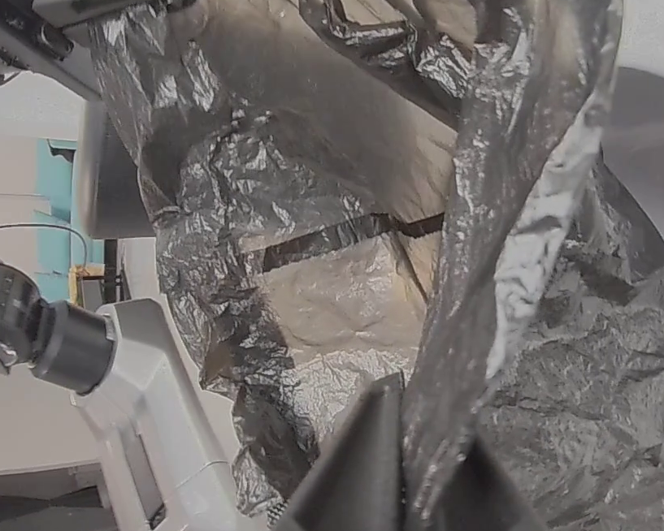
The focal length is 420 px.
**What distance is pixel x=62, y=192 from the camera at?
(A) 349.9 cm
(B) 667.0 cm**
(A) 349.9 cm

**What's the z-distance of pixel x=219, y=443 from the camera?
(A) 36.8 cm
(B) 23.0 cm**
(A) 36.8 cm

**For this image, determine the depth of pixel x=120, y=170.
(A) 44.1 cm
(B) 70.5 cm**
(A) 44.1 cm

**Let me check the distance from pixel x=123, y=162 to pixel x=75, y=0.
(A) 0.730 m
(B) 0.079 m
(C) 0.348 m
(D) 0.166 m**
(C) 0.348 m

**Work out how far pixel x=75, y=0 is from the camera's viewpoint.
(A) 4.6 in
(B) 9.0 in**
(A) 4.6 in

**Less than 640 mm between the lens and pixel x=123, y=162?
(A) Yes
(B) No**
(A) Yes

